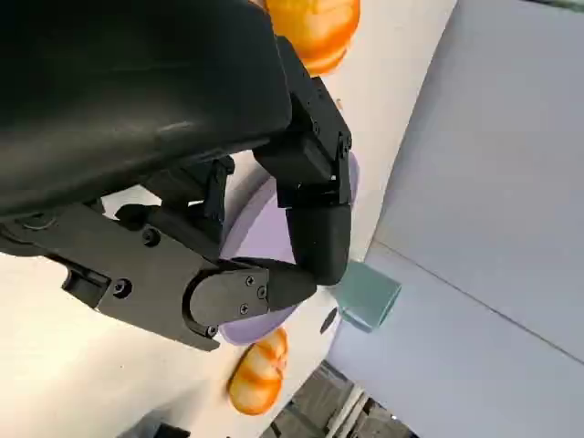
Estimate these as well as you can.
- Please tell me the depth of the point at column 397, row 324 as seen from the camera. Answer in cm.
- about 66.8 cm
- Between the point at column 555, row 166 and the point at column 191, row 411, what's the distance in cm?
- about 49.5 cm
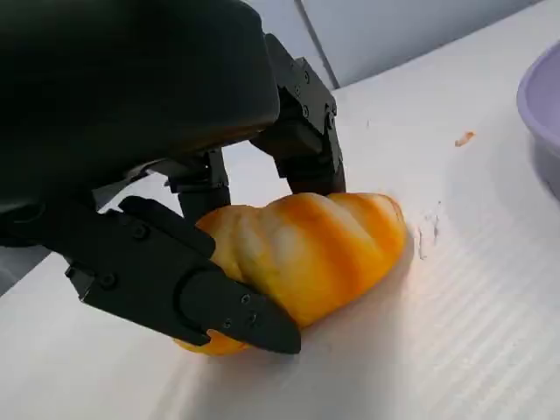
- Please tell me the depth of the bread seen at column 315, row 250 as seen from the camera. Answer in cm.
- about 11.4 cm
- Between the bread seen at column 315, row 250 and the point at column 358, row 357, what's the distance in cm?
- about 3.8 cm
